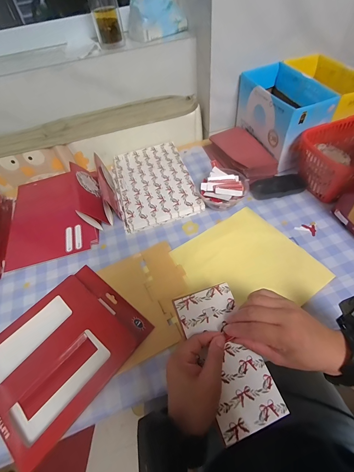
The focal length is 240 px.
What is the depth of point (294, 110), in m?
0.538
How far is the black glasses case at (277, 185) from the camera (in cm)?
56.0
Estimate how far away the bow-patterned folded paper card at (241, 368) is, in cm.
31.8
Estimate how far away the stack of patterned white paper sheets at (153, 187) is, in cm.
60.4
